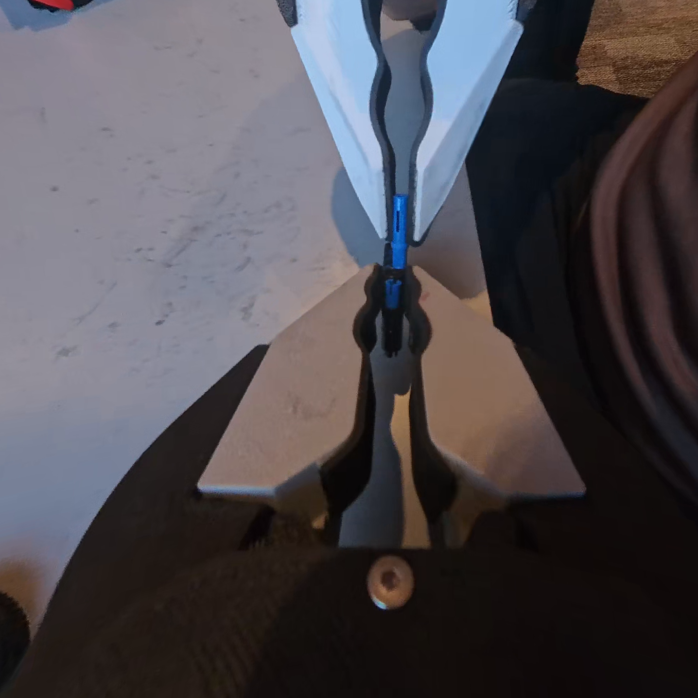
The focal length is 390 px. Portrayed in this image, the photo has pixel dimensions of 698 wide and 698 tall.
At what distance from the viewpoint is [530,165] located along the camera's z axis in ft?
0.920

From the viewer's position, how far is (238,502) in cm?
6.9

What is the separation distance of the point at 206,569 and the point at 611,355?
22.9 cm

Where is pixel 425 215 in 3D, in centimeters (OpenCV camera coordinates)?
(2.4, -4.2, 11.6)

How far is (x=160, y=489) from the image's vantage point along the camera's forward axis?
0.071 m

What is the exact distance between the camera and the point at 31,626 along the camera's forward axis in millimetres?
160

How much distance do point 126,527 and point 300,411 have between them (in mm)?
31

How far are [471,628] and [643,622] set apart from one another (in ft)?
0.067

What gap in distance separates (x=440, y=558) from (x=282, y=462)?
31 mm

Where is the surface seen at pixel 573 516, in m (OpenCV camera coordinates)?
(0.035, 0.026, 0.060)

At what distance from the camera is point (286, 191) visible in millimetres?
194

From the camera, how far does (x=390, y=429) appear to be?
15.6cm

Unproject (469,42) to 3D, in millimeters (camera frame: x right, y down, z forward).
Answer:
(32, -81, 91)

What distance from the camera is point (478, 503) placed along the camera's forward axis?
6.7 centimetres

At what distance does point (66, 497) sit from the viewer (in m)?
0.170

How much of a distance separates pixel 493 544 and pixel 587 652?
0.050 feet

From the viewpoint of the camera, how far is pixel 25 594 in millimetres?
163
